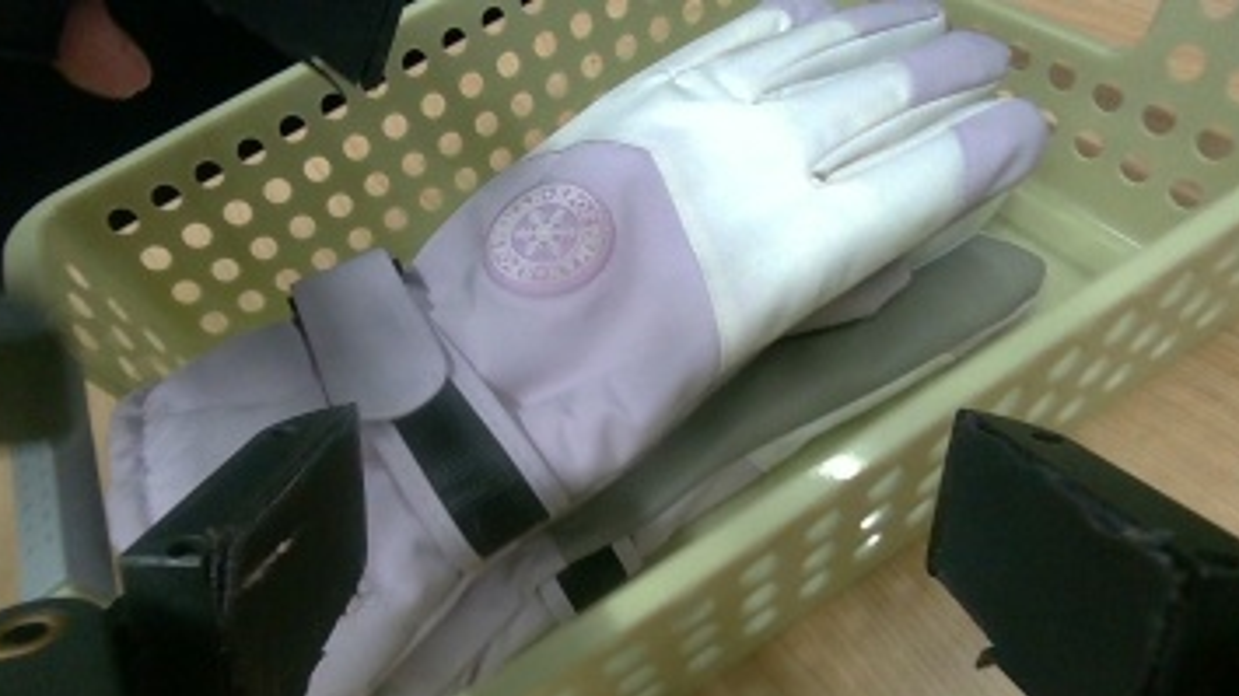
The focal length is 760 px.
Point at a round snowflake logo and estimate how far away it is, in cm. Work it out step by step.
Location: (551, 239)
Endpoints: (506, 284), (593, 197)
Size in pixels = √((593 - 506)² + (284 - 197)²) = 123 px
Physical size ≈ 2.9 cm
Depth = focal length · physical size / size in pixels = 760 · 2.9 / 123 = 17.9 cm
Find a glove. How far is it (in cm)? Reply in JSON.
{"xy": [768, 173], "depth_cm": 17.3}
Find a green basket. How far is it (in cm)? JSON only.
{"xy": [313, 173], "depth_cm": 25.5}
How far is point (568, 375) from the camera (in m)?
0.161
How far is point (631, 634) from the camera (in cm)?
11.5
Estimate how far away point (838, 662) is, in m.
0.179
